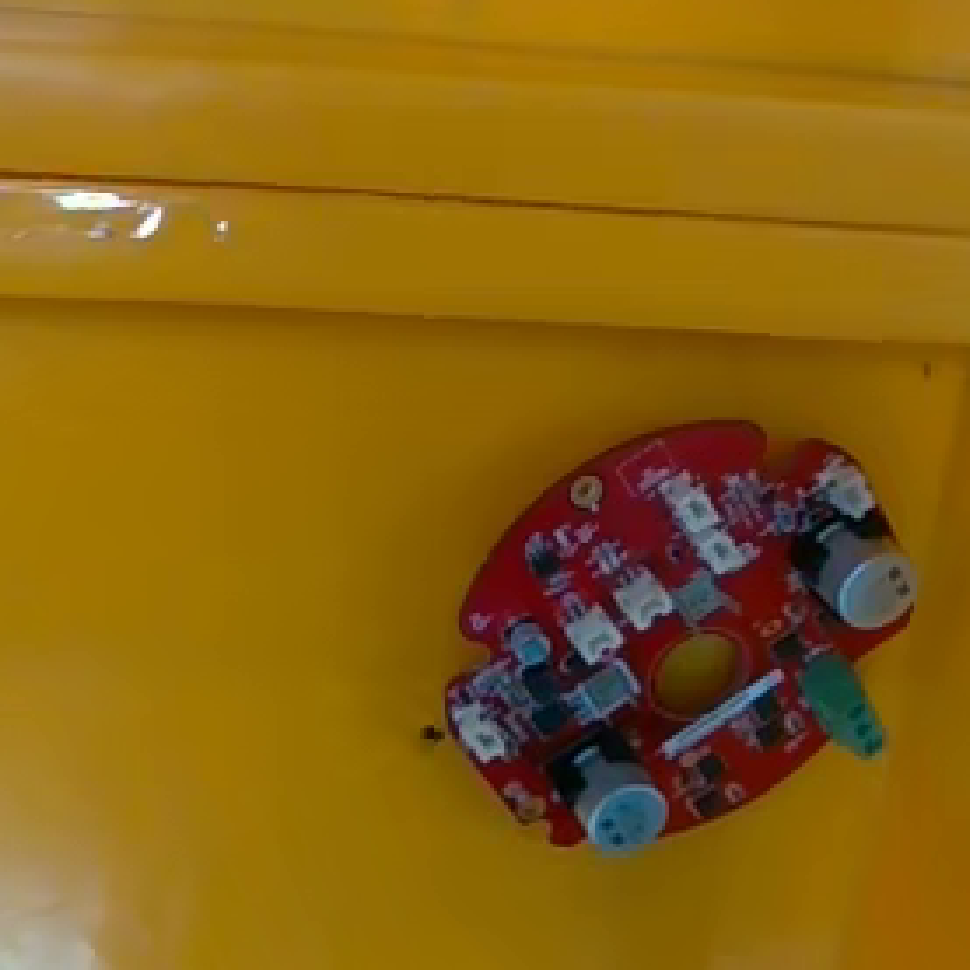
**Question:** Tapping the green connector on its left edge sends it which way, away from the centre or toward the centre of the image?
**Answer:** Away from the centre

**Question:** Pulling the green connector toward the side edge of the photo it's closest to: right or left?
**Answer:** Right

